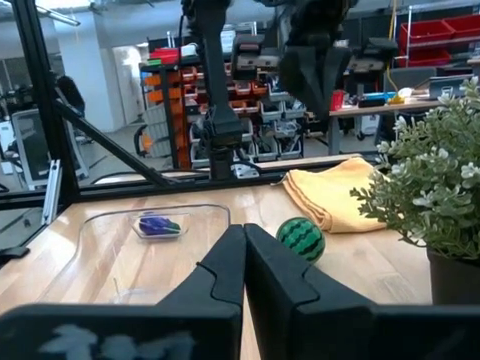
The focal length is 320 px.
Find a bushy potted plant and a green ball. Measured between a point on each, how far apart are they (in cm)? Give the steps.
Bushy potted plant: at (447, 193), depth ≈ 23.2 cm
Green ball: at (299, 234), depth ≈ 40.3 cm
Gap in the image plane ≈ 8.4 cm
Depth gap = 40.3 − 23.2 = 17.1 cm
Total distance = √(gap in the image plane² + depth gap²) = √(8.4² + 17.1²) = 19.1 cm
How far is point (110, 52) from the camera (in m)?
4.321
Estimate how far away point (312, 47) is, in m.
0.347
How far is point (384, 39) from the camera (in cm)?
37.0
